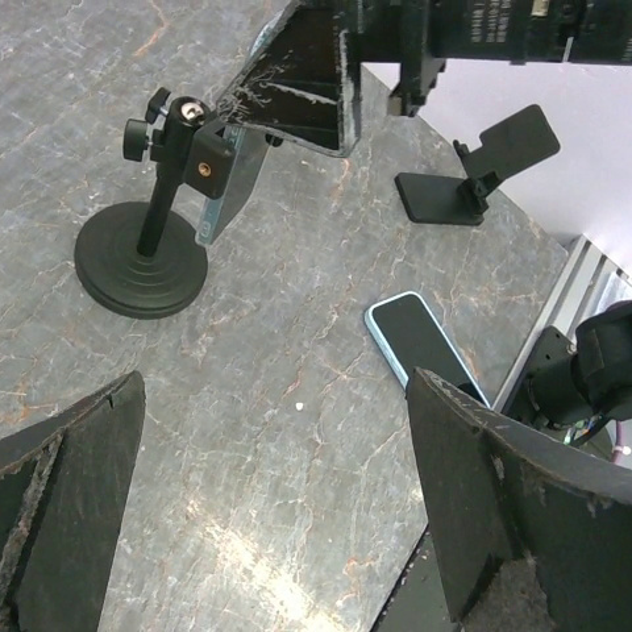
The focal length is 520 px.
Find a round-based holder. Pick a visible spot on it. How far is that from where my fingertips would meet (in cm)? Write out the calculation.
Where the fingertips would meet: at (275, 382), depth ≈ 14.9 cm
Round-based holder: at (137, 286), depth ≈ 42.3 cm
Forward = object depth − fingertip depth = 42.3 − 14.9 = 27.4 cm
Right of the fingertips ≈ -11.6 cm
Down from the fingertips ≈ -4.5 cm
Distance = √(forward² + right² + down²) = √(27.4² + (-11.6)² + (-4.5)²) = 30.1 cm
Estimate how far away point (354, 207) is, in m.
0.583
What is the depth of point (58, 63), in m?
0.516
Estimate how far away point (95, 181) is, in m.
0.470
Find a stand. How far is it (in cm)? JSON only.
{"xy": [520, 141], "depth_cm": 55.7}
